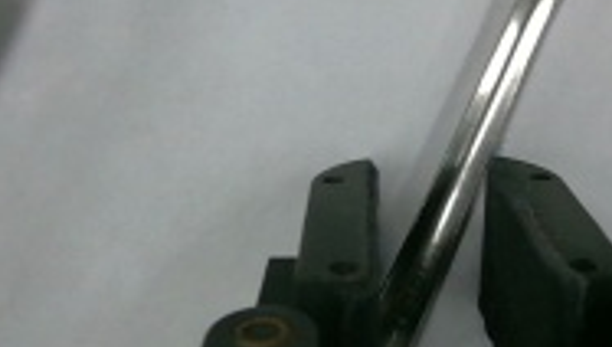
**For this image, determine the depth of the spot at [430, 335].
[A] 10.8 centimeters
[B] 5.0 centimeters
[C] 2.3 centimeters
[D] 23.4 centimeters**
[A] 10.8 centimeters

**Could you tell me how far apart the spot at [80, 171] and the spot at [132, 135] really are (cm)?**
1.0 centimeters.

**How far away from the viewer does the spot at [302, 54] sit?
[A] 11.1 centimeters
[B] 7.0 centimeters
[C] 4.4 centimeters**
[A] 11.1 centimeters

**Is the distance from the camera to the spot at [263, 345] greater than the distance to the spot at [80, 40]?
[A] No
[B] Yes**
[A] No

